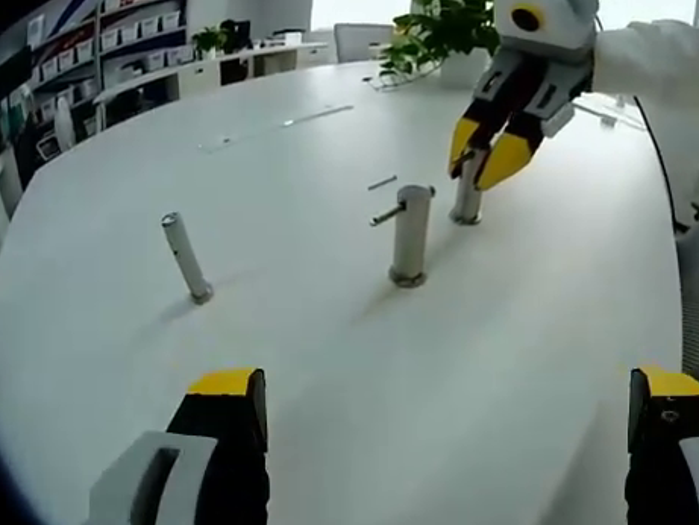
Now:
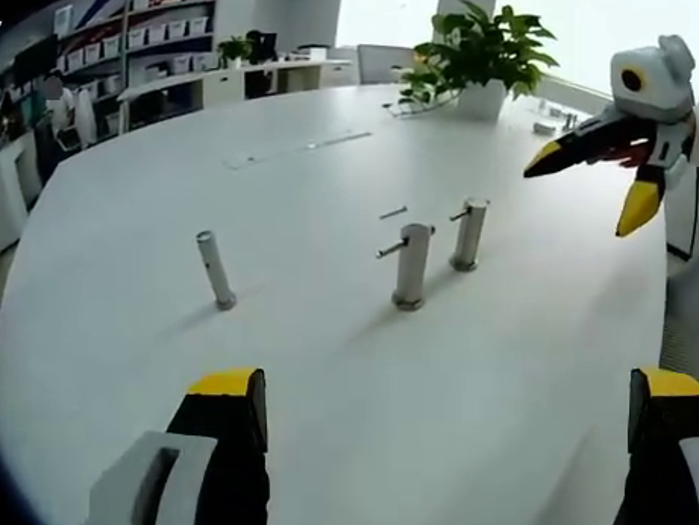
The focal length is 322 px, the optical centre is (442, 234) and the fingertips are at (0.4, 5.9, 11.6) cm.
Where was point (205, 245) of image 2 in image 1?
[171, 229]
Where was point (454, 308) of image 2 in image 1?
[459, 280]
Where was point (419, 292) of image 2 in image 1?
[419, 265]
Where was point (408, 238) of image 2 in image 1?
[405, 202]
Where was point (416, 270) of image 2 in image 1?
[415, 240]
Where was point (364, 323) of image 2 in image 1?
[360, 305]
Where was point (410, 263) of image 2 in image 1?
[408, 232]
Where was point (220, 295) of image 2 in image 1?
[194, 286]
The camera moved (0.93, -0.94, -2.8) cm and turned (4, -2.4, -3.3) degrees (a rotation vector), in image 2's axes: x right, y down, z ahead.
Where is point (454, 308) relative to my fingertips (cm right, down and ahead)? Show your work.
Same point in image 1: (459, 280)
Lens distortion: small
Without the rotation = (459, 280) rotated by (-4, 2.4, 3.3) degrees = (469, 305)
Parallax in x = 469 - 454 = 15 px
Pixels from centre = 469 - 442 = 27 px
Depth = (focal length * move right - pixels from centre * move ahead) / parallax = (322 * 0.93 - 27 * (-2.8)) / 15 = (299.46 - (-75.6)) / 15 = 375.06 / 15 = 25.0 cm
Right of the camera: about 0.9 cm
Down from the camera: about 5.9 cm
Offset = (right, down, depth) - fingertips = (0.9, 5.9, 25.0) - (0.4, 5.9, 11.6) = (0.5, 0.0, 13.4) cm
Would closing now pinch that exact spot? no
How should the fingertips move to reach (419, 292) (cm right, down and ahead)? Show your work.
Same point in image 1: (419, 265)
Lens distortion: too large to triangulate
Depth by eye: about 23.8 cm
Right of the camera = (x - centre x) * depth / focal length = (419 - 442) * 23.8 / 322 = -1.7 cm
Down from the camera = (y - centre y) * depth / focal length = (292 - 234) * 23.8 / 322 = 4.3 cm
Offset = (right, down, depth) - fingertips = (-1.7, 4.3, 23.8) - (0.4, 5.9, 11.6) = (-2.1, -1.6, 12.2) cm
Would closing now pinch that exact spot? no
